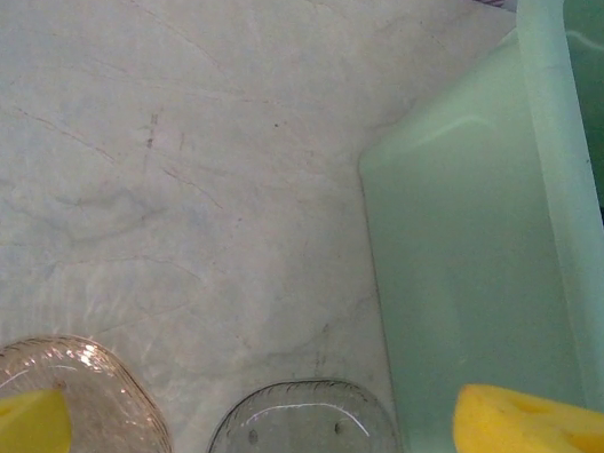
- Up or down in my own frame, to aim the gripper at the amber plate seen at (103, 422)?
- down
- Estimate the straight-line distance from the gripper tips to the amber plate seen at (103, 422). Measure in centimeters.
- ~23.0 centimetres
